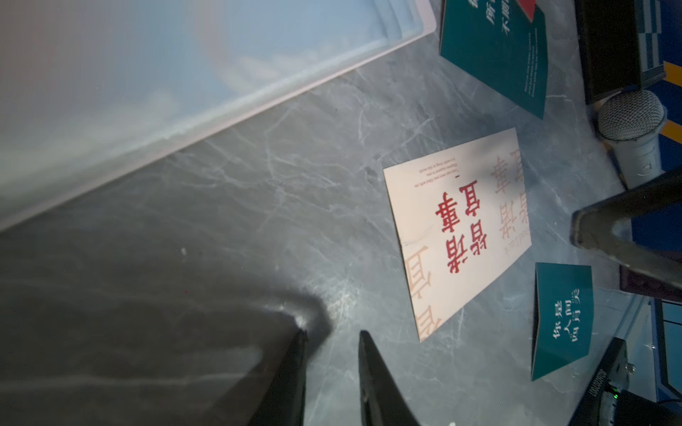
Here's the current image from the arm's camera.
1. Sweeping the dark green card @ (564, 298) closer to the cream card @ (455, 191): fingers go on which side of the dark green card @ (564, 298), left or right, in the camera view?
right
2. Starting above the dark green card @ (564, 298), does the gripper need to move left in the image to reach the cream card @ (455, 191)?
yes
